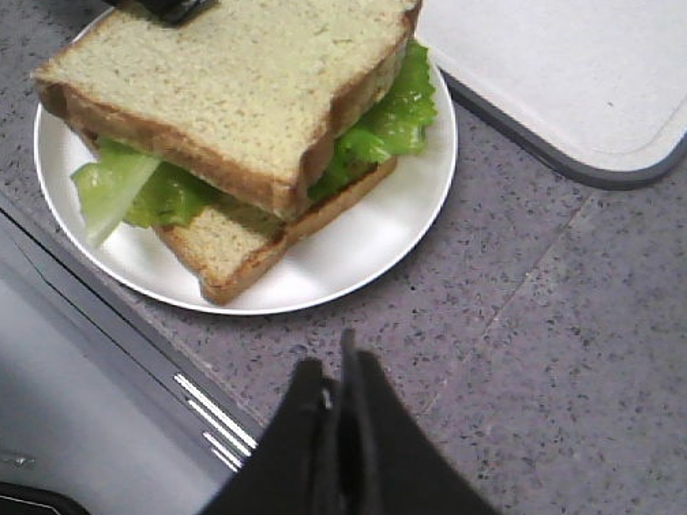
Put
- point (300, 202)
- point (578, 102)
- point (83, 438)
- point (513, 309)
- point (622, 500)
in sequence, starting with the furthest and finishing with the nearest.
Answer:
1. point (83, 438)
2. point (578, 102)
3. point (513, 309)
4. point (622, 500)
5. point (300, 202)

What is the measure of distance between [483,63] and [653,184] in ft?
0.331

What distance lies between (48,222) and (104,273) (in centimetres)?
3.6

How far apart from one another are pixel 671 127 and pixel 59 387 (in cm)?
100.6

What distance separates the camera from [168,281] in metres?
0.272

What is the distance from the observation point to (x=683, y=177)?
1.080 ft

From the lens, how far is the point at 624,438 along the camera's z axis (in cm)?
27.3

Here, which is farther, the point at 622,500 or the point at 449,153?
the point at 449,153

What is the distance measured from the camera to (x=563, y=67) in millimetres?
343

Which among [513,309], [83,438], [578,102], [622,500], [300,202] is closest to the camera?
[300,202]

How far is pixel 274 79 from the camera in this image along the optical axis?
241mm

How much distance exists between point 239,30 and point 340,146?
0.062 metres

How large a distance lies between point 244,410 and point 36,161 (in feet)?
0.436

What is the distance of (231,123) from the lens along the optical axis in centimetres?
22.7

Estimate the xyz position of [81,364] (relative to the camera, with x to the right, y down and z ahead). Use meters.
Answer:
(-0.426, 0.173, 1.093)

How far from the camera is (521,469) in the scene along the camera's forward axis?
264mm

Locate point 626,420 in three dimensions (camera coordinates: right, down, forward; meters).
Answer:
(0.113, 0.065, 0.276)

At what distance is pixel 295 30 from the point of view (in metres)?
0.260

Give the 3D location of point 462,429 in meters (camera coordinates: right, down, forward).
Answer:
(0.046, 0.067, 0.268)

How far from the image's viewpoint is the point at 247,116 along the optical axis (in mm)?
229

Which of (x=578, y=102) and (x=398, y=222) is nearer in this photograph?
(x=398, y=222)

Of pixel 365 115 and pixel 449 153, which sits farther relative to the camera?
pixel 449 153

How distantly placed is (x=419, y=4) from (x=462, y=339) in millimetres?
140
